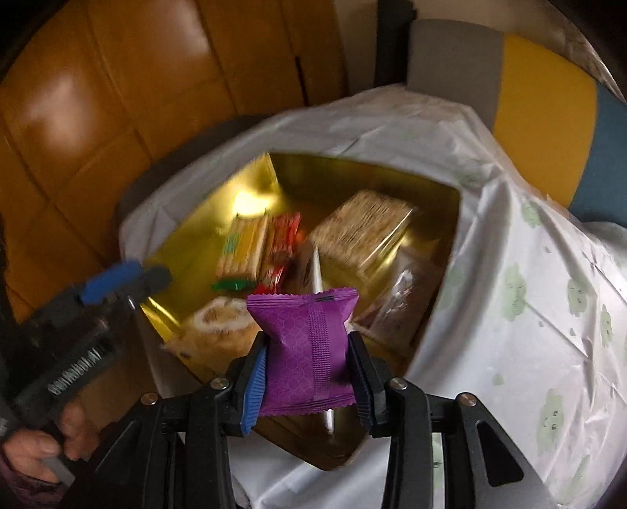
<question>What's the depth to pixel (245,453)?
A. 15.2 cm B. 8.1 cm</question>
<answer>A. 15.2 cm</answer>
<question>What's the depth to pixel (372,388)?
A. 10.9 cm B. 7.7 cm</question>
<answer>B. 7.7 cm</answer>
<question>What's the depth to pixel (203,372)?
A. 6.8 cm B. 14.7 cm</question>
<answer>B. 14.7 cm</answer>
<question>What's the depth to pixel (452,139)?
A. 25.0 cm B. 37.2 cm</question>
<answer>B. 37.2 cm</answer>
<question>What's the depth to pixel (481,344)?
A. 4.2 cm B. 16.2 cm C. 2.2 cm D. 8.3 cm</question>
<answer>B. 16.2 cm</answer>
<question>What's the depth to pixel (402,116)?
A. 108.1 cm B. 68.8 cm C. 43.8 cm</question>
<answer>C. 43.8 cm</answer>
